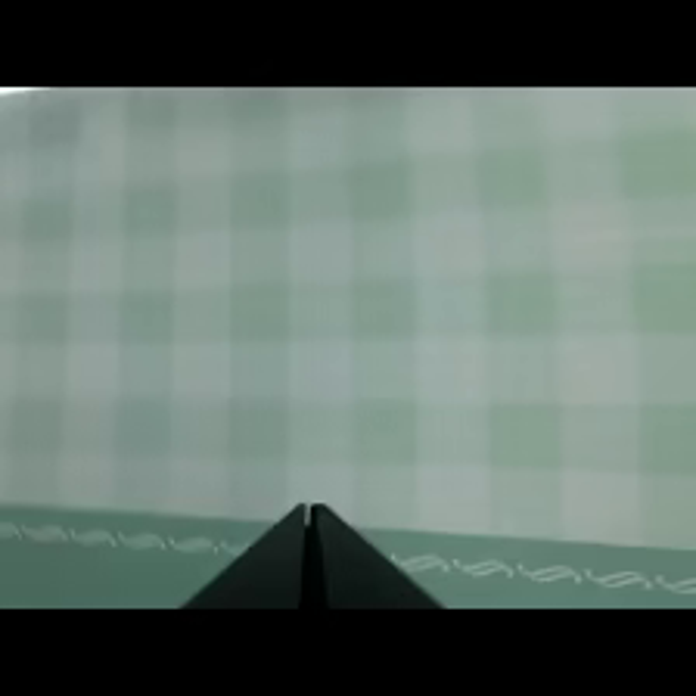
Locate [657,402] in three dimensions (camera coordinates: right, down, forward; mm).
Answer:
(199, 9, 401)

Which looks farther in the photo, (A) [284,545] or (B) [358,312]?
(B) [358,312]

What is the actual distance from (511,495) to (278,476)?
0.145 metres

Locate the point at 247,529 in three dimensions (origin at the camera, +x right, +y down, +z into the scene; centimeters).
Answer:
(-3.6, 9.3, 46.2)

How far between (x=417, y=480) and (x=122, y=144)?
1.090 feet

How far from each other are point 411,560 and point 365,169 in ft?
0.846

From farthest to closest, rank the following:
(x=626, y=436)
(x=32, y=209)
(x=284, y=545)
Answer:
1. (x=32, y=209)
2. (x=626, y=436)
3. (x=284, y=545)

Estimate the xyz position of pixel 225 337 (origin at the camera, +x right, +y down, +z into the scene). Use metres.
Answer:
(-0.053, -0.034, 0.491)

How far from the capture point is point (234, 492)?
1.537 ft

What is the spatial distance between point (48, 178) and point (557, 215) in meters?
0.378

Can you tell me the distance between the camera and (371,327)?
0.460 metres

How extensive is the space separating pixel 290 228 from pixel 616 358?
0.738ft

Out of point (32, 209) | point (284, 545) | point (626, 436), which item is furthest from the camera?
point (32, 209)

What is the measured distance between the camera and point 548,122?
44.8cm

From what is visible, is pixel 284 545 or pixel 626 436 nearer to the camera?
pixel 284 545

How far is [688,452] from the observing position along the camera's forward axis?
0.393m

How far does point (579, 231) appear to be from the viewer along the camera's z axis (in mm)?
429

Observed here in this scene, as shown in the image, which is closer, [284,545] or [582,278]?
[284,545]

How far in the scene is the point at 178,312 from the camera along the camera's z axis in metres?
0.505

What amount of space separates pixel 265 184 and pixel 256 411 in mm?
161

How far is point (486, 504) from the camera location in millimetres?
421

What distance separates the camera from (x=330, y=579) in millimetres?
155

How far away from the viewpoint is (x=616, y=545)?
1.305 ft
